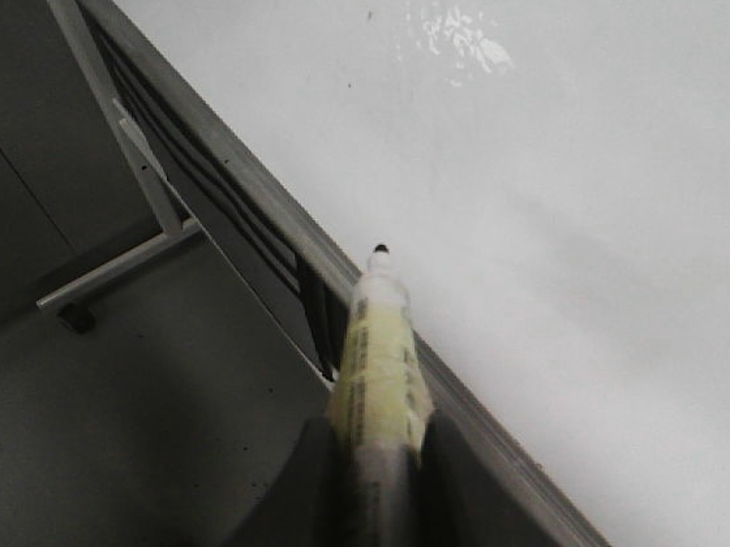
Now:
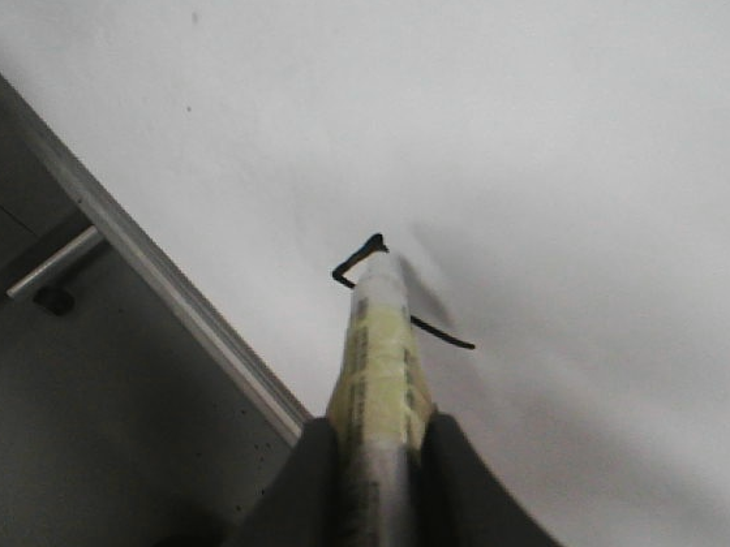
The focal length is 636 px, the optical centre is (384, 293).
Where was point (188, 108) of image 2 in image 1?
[347, 84]
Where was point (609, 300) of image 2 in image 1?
[693, 219]
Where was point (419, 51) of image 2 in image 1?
[560, 38]
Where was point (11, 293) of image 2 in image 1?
[39, 304]
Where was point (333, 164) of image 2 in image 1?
[471, 124]
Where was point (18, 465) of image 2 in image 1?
[13, 474]
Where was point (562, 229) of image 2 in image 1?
[661, 166]
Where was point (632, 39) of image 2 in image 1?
[727, 31]
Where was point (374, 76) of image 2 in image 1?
[520, 56]
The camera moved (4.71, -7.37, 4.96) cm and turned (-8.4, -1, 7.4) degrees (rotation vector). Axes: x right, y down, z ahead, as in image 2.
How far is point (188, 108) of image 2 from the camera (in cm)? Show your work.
Same point in image 1: (347, 84)
Lens distortion: small
Corrected for the turn = (347, 84) rotated by (8.4, 1, -7.4) degrees = (322, -18)
Disparity in x = 322 − 188 = 134 px
Pixels from centre = 322 − 384 = -62 px
Depth = (focal length × move right − pixels from centre × move ahead) / disparity = (636 × 4.71 − (-62) × 4.96) / 134 = (2995.56 − (-307.52)) / 134 = 3303.08 / 134 = 24.6 cm
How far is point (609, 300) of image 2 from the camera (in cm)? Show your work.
Same point in image 1: (693, 219)
Lens distortion: small
Corrected for the turn = (693, 219) rotated by (8.4, 1, -7.4) degrees = (699, 79)
Disparity in y = 79 − 300 = -221 px
Pixels from centre = 79 − 293 = -214 px
Depth = (focal length × move down − pixels from centre × move ahead) / disparity = (636 × (-7.37) − (-214) × 4.96) / (-221) = (-4687.32 − (-1061.44)) / (-221) = -3625.88 / (-221) = 16.4 cm
